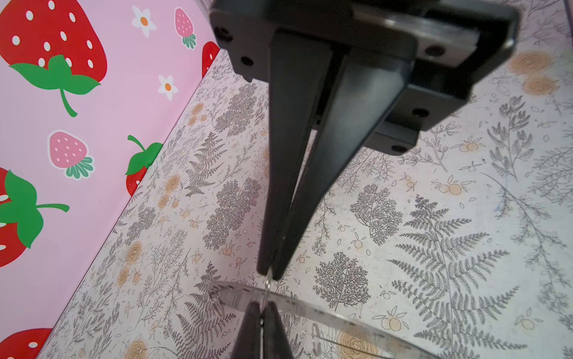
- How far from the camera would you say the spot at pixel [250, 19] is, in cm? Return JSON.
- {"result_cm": 8.0}
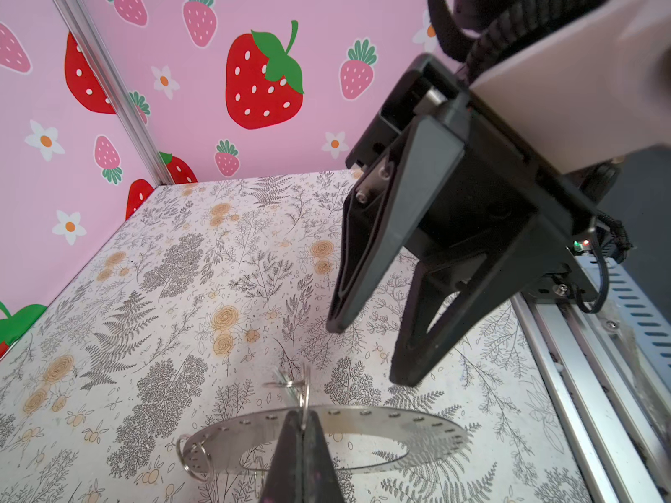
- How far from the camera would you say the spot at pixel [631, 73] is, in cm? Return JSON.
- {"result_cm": 8.7}
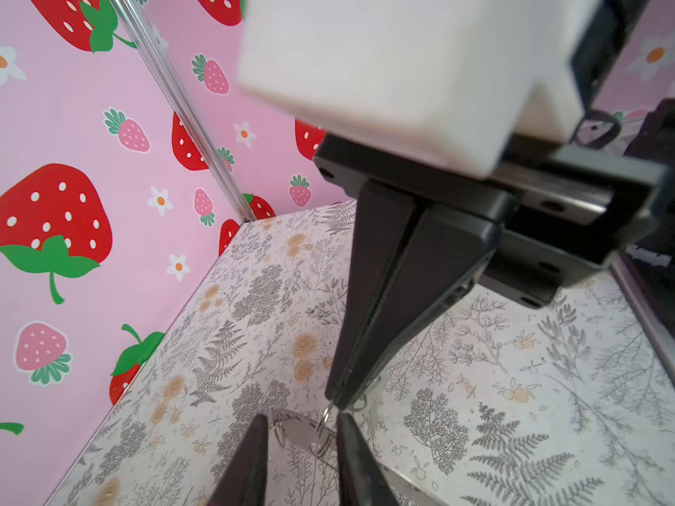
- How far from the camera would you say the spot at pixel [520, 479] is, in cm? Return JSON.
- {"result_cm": 25.2}
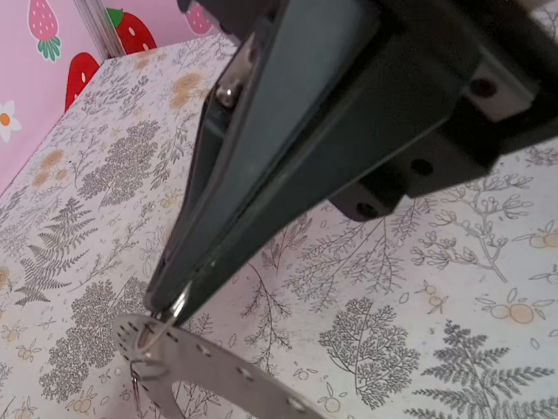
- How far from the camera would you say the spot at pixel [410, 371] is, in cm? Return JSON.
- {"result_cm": 29.8}
